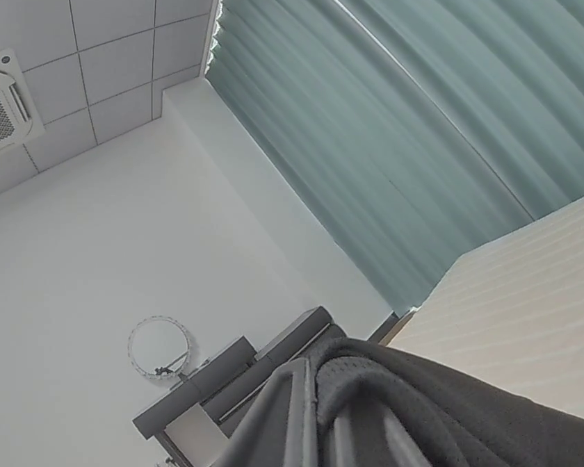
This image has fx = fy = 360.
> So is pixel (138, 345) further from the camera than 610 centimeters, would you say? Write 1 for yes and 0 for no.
0
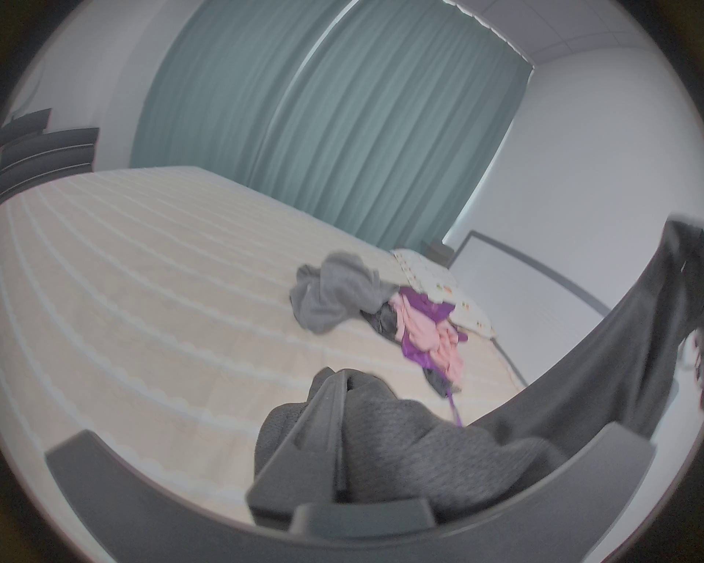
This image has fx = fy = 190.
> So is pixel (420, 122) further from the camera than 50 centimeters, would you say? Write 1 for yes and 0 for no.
1
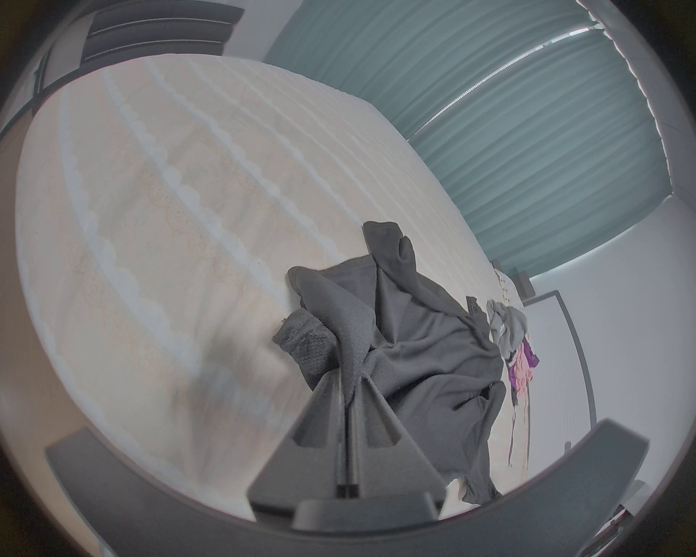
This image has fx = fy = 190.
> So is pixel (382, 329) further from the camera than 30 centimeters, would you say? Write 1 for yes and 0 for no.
0
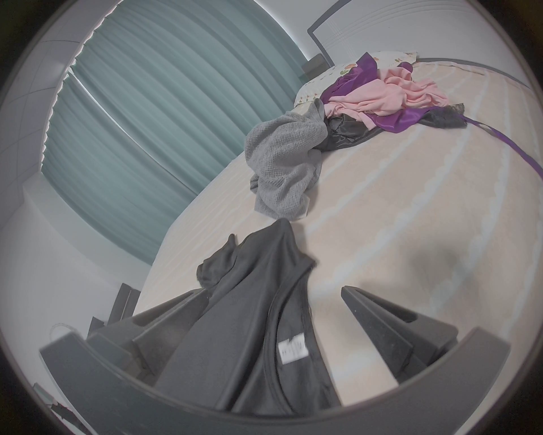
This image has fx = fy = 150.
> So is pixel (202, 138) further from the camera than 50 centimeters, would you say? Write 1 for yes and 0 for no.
1
